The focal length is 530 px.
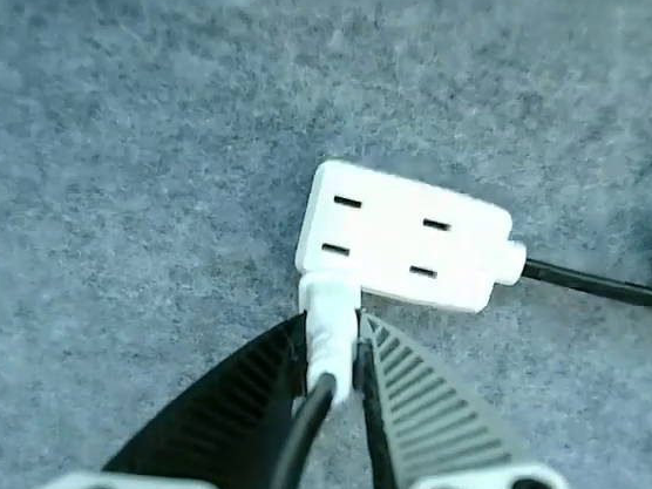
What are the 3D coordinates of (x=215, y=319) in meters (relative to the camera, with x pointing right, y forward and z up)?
(-0.032, 0.154, -0.022)

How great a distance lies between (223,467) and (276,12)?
10.2 centimetres

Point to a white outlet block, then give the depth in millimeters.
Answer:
(408, 240), 137 millimeters

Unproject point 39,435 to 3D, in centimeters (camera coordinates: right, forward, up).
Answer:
(-8.9, 16.7, -5.9)

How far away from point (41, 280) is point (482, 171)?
0.125 m

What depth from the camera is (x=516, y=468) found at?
0.078 metres

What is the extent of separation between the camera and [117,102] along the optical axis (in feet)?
0.448

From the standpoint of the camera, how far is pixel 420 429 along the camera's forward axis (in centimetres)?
8.8

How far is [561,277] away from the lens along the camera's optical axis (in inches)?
5.80

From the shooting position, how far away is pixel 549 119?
0.447 ft

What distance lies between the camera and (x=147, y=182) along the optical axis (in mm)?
142

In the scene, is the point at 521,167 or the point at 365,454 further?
the point at 365,454

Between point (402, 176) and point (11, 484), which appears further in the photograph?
point (11, 484)

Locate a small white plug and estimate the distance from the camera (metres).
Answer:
(330, 320), 0.124 metres

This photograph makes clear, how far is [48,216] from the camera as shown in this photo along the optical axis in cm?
14.6

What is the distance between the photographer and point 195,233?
14.6 cm

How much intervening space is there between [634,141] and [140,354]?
0.492ft

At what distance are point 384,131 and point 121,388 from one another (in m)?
0.108
